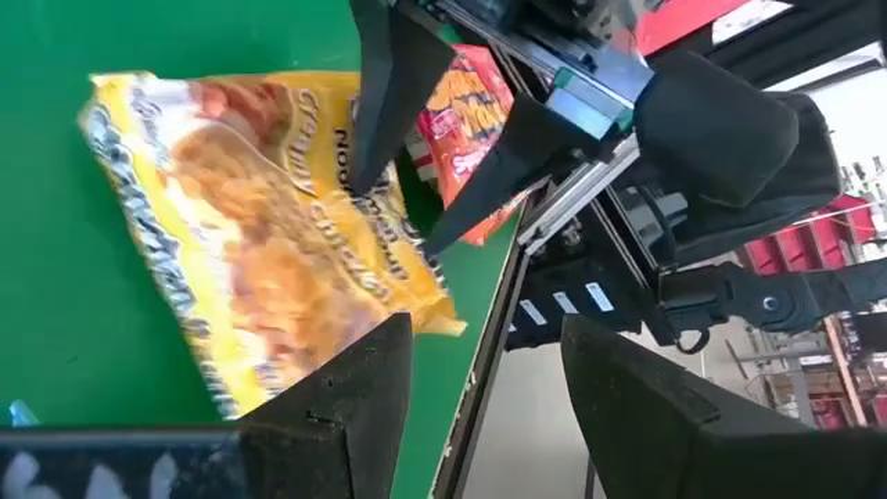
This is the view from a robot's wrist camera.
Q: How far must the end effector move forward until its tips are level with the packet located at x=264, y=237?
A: 4.1 centimeters
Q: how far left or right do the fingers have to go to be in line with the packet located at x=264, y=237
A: left 7.0 centimeters
